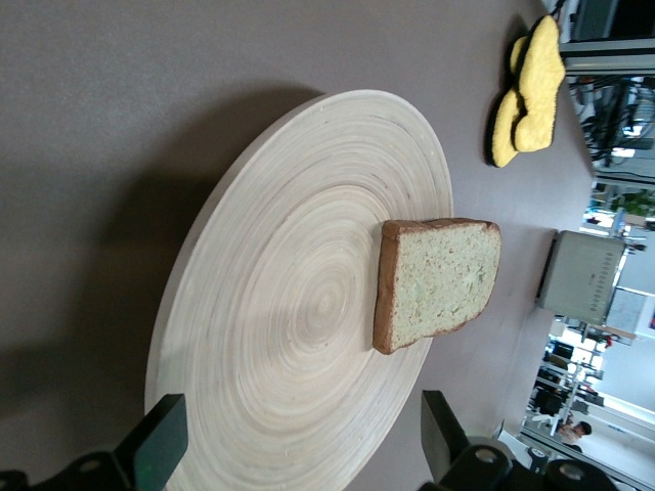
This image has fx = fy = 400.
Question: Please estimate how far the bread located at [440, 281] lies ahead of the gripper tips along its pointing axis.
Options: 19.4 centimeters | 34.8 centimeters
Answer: 19.4 centimeters

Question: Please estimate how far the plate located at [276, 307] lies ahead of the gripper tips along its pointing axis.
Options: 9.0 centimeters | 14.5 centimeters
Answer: 9.0 centimeters

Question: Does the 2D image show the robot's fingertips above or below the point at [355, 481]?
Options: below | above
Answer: above

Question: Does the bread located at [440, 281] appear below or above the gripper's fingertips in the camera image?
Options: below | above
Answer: above

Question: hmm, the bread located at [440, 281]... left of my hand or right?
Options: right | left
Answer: right

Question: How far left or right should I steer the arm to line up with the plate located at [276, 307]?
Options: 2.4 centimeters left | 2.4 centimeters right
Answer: 2.4 centimeters left

